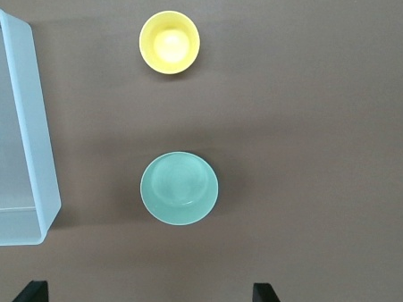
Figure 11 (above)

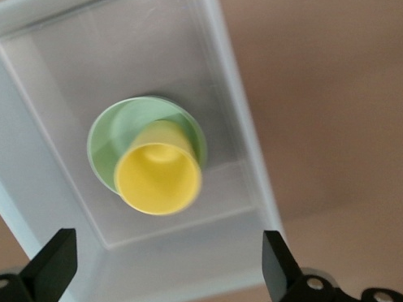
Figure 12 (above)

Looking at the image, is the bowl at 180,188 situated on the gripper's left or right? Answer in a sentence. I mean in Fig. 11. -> Aligning the TCP with the bowl at 180,188 requires a shift to the right.
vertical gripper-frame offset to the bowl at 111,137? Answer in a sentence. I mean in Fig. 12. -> Viewed through the wrist-mounted camera, the bowl at 111,137 is displaced vertically from the gripper's boresight by 2 centimeters up.
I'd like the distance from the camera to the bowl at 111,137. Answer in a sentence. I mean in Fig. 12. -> The camera depth at the bowl at 111,137 is 36 centimeters.
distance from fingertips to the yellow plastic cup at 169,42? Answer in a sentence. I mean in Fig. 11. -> The yellow plastic cup at 169,42 is located 42 centimeters from the end effector's fingertips.
